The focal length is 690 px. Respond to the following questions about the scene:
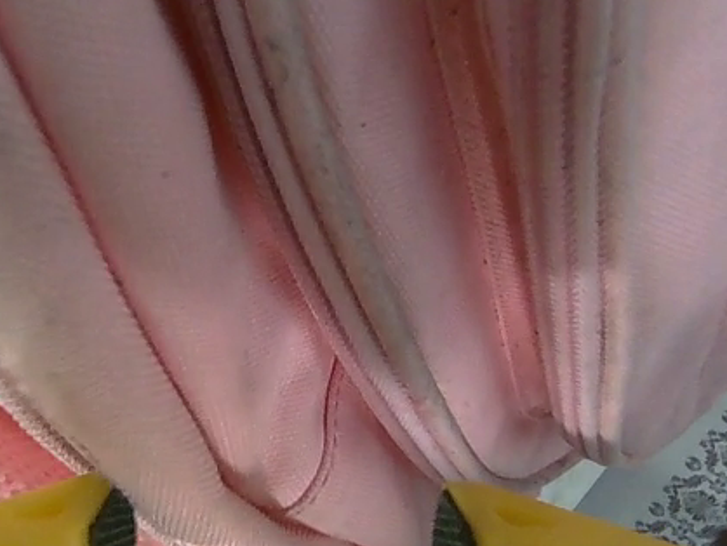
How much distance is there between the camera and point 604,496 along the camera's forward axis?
30.40 inches

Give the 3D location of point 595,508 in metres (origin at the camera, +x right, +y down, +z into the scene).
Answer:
(0.247, 0.254, 0.774)

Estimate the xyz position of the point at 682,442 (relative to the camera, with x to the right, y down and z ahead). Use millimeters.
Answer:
(329, 176, 755)

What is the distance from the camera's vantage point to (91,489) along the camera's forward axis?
0.081m

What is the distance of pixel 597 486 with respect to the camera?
30.68 inches

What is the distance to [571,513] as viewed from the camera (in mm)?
83

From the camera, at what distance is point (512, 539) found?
76 mm

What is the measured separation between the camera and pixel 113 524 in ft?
0.276

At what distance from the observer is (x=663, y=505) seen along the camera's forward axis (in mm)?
745

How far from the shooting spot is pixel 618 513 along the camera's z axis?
761 millimetres

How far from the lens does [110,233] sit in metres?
0.079

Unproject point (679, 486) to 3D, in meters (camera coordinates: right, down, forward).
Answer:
(0.320, 0.218, 0.744)
